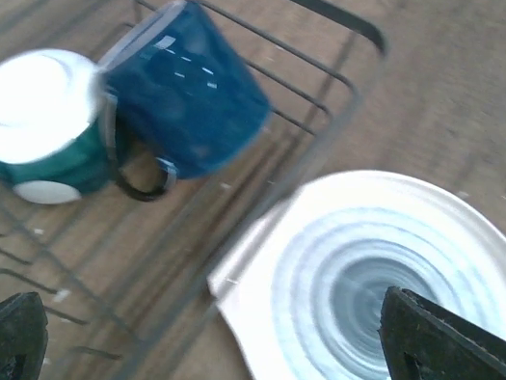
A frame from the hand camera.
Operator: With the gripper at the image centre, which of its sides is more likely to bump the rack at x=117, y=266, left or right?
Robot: Left
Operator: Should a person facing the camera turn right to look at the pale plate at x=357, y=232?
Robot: No
